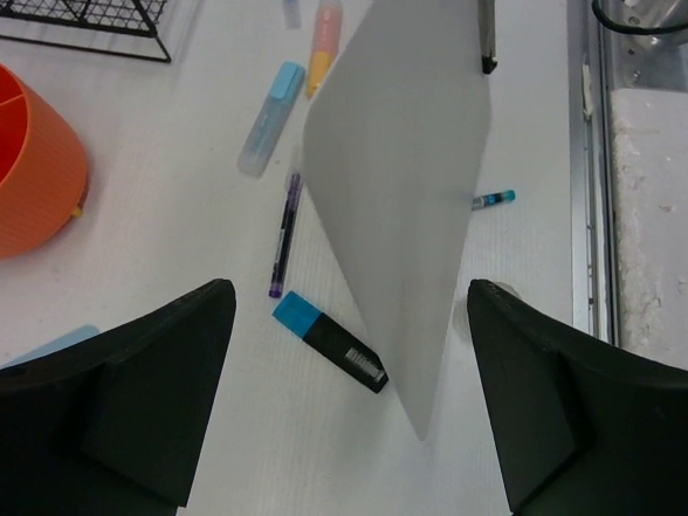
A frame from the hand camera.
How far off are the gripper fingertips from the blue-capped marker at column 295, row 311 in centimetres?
22.3 centimeters.
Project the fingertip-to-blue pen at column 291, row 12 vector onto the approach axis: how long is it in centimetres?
39.7 centimeters.
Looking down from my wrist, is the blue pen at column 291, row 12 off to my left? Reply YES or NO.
YES.
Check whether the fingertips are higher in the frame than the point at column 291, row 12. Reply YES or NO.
NO.
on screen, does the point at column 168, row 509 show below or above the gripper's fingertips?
Below.
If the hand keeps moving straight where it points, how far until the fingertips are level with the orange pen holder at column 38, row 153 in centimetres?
17.6 centimeters.
